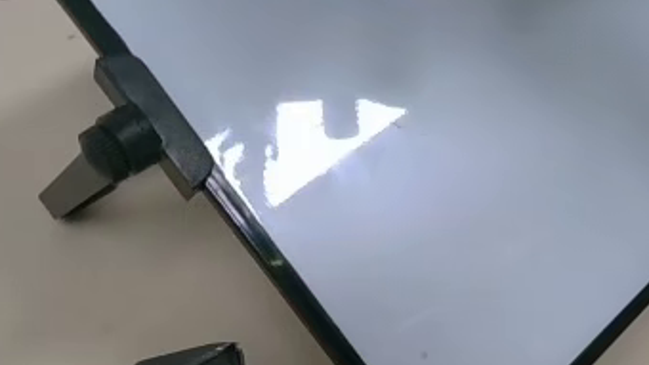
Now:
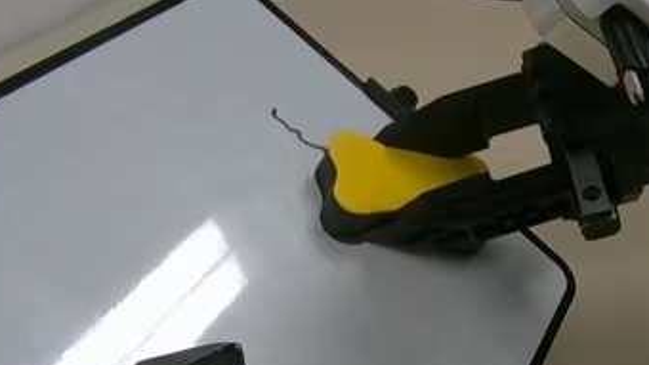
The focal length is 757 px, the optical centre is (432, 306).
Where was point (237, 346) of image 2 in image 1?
on the gripper
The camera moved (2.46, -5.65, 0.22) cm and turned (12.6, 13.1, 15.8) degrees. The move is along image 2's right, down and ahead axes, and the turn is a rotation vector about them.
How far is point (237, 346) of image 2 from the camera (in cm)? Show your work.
In image 1: it moves with the camera, so can't triangulate
Estimated depth ≈ 10.5 cm
